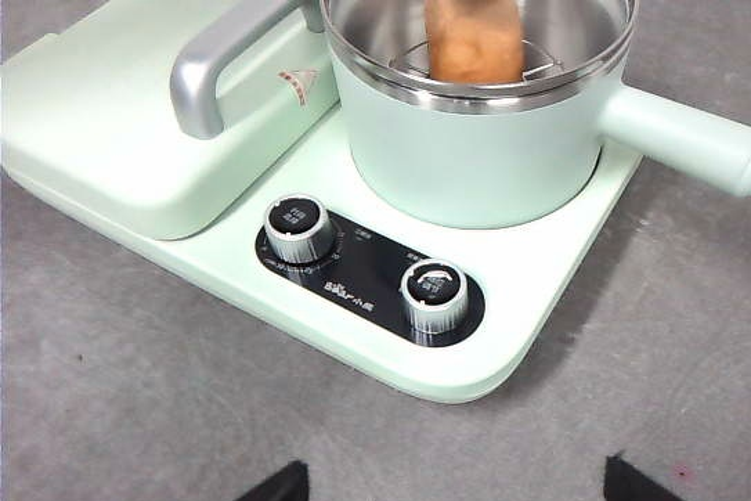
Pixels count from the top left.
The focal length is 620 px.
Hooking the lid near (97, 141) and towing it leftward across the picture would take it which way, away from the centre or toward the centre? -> away from the centre
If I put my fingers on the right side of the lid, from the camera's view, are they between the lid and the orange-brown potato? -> yes
